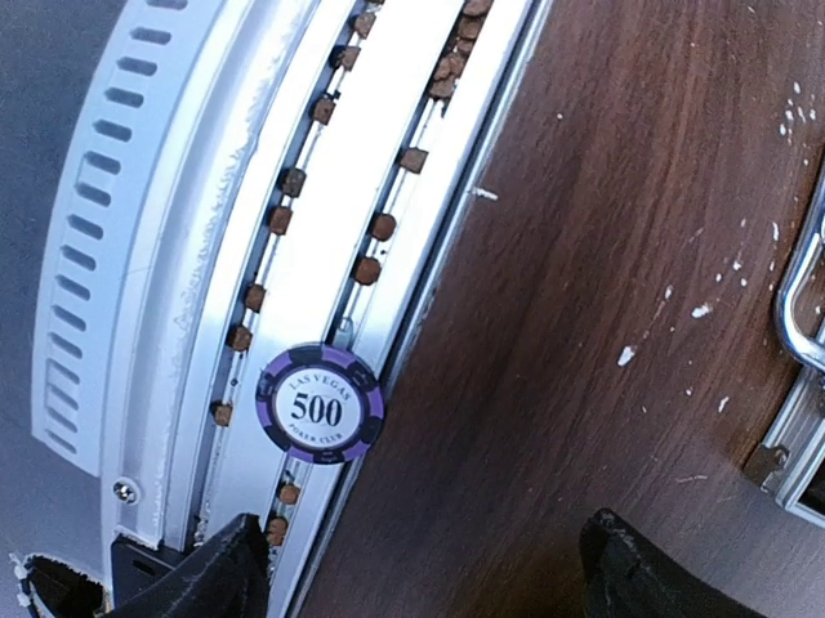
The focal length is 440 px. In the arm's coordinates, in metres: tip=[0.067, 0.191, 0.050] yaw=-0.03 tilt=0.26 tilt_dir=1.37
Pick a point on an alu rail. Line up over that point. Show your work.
Alu rail: pixel (169, 232)
Spot straight below the gripper: (418, 452)
Offset right in the image ≈ -0.076 m
Offset up in the image ≈ 0.074 m
Image right, in the arm's axes = (cos(yaw), sin(yaw)) = (cos(-0.03), sin(-0.03)) = (1.000, -0.030)
Image up, in the arm's axes = (-sin(yaw), cos(yaw)) = (0.030, 1.000)
Move = offset right · image right + offset up · image up = -0.076 · (1.000, -0.030) + 0.074 · (0.030, 1.000) = (-0.074, 0.076) m
Goal = tip + move = (0.067, 0.191) + (-0.074, 0.076) = (-0.007, 0.267) m
Length of the move = √((-0.074)² + 0.076²) = 0.106 m
Already lined up (within 0.02 m)? 0.106 ≥ 0.02, so no
